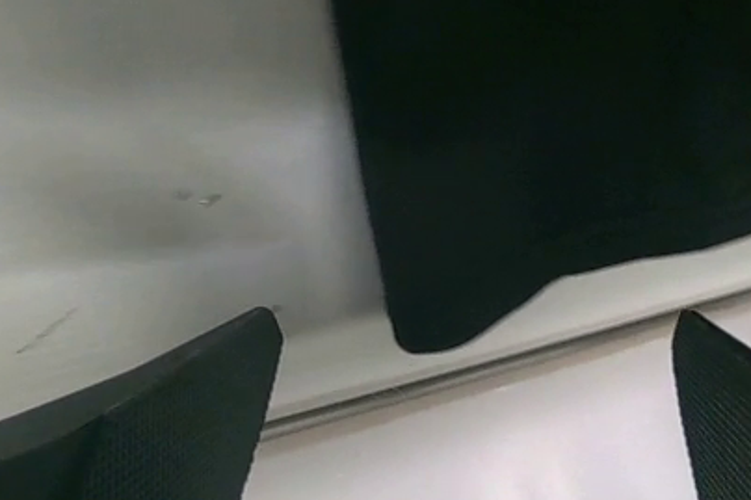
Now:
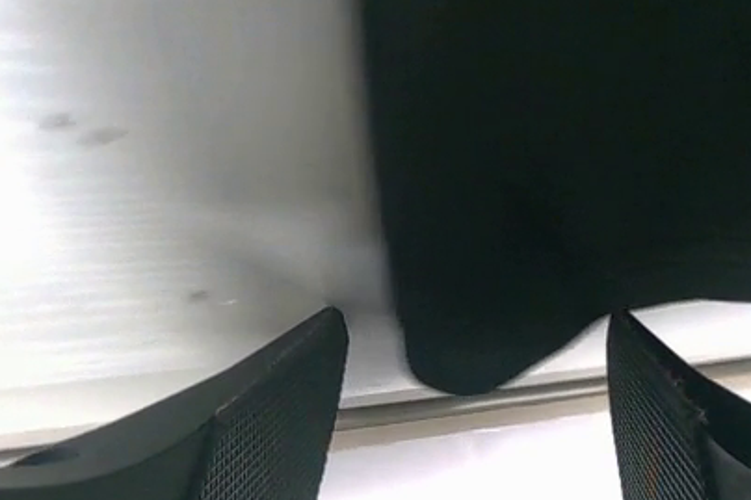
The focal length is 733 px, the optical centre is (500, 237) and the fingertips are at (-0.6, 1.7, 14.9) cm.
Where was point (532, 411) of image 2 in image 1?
[531, 369]
